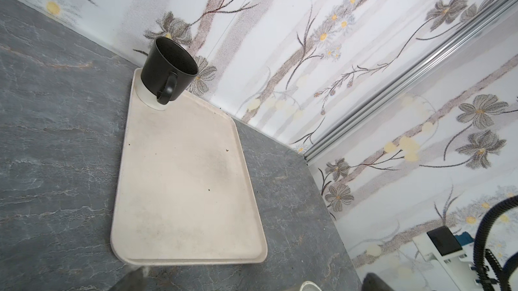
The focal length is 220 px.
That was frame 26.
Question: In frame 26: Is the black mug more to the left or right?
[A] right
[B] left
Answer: [B]

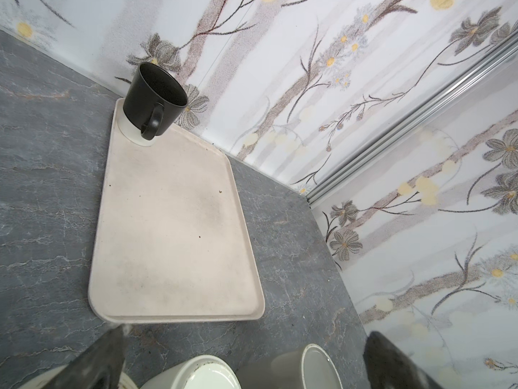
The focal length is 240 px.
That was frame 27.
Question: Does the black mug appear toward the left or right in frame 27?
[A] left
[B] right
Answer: [A]

